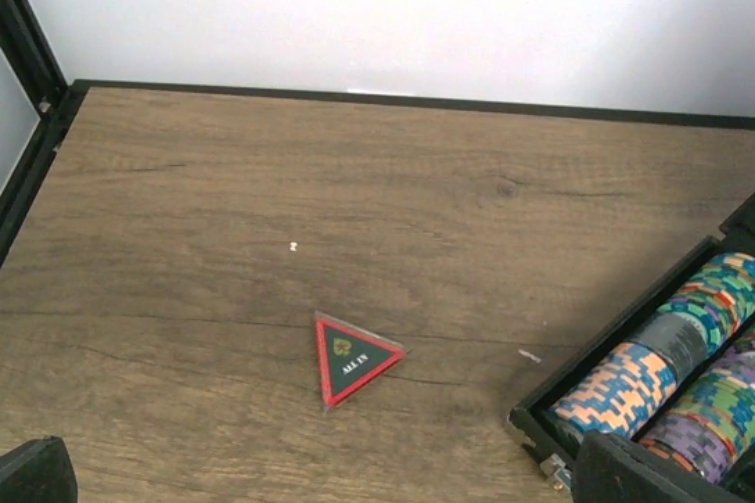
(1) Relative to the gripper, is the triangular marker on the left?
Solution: nope
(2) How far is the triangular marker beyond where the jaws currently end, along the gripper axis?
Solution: approximately 22.8 centimeters
